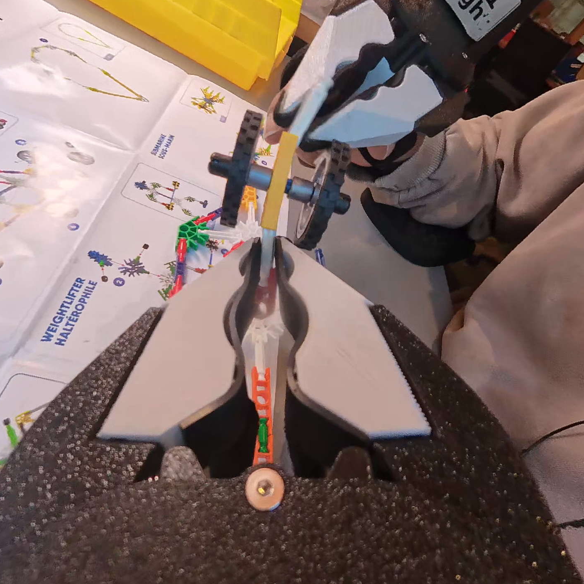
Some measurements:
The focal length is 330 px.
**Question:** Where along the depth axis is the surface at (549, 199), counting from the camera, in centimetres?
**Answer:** 33.5 cm

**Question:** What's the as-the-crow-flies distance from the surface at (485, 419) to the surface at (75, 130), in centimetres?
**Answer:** 32.7 cm

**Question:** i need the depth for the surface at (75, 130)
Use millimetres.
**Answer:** 258 mm

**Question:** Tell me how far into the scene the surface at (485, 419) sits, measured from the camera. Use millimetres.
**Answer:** 70 mm

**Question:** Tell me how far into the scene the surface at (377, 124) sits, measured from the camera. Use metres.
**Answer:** 0.148 m

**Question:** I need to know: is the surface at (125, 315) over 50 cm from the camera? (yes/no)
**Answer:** No

